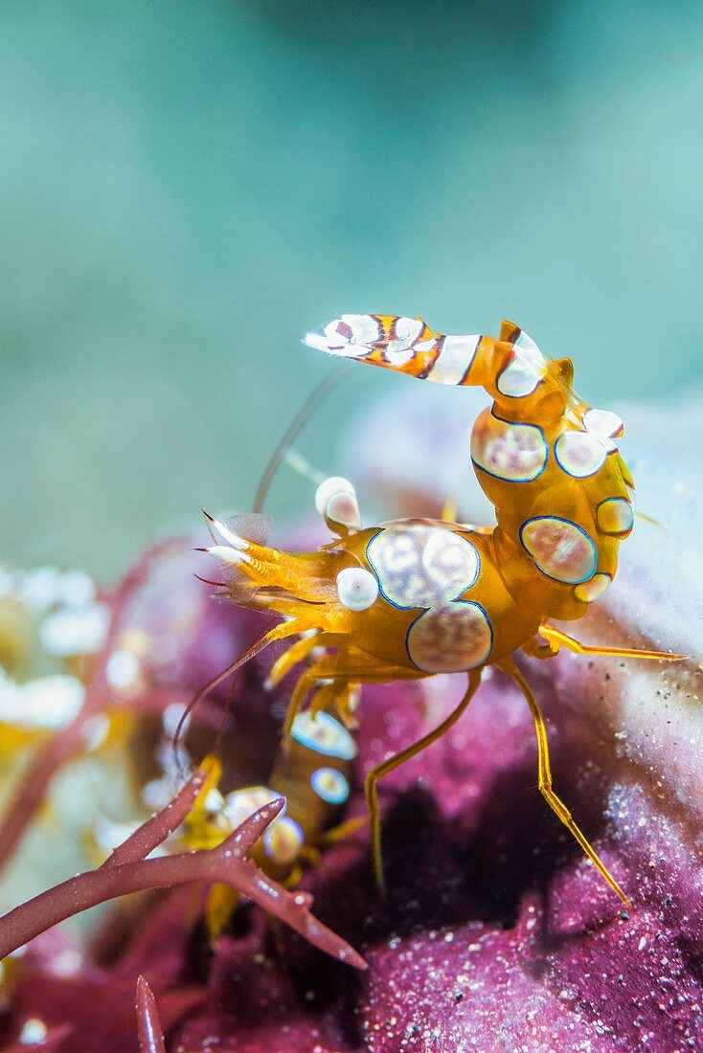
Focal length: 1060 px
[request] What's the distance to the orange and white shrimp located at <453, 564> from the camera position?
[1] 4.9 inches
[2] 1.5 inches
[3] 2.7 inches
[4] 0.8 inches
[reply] 4
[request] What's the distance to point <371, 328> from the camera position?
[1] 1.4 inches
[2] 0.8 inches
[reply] 2
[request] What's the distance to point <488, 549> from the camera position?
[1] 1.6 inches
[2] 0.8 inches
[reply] 2
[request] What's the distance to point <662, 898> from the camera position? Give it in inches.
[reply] 0.8 inches
